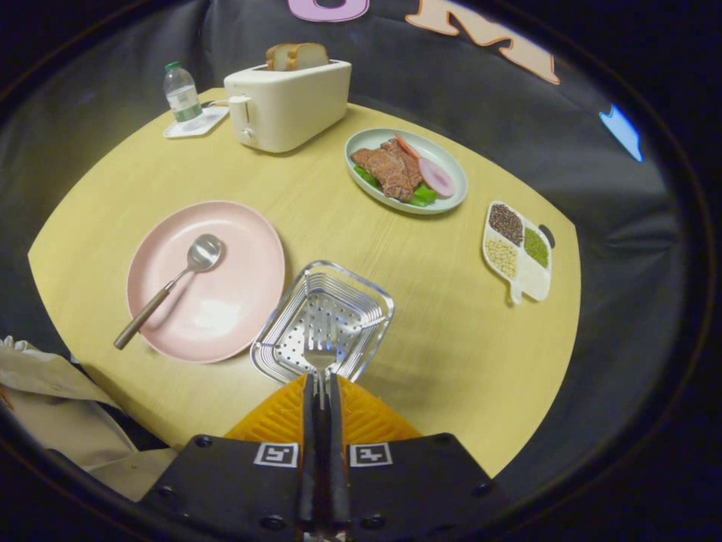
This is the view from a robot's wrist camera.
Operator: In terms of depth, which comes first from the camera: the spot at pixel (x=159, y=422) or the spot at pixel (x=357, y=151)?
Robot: The spot at pixel (x=159, y=422)
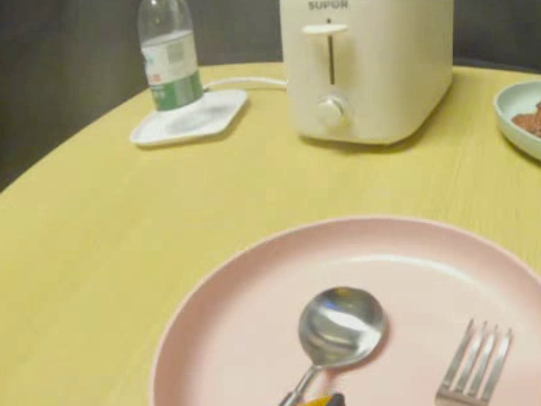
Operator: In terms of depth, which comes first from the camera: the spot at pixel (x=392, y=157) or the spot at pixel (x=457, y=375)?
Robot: The spot at pixel (x=457, y=375)
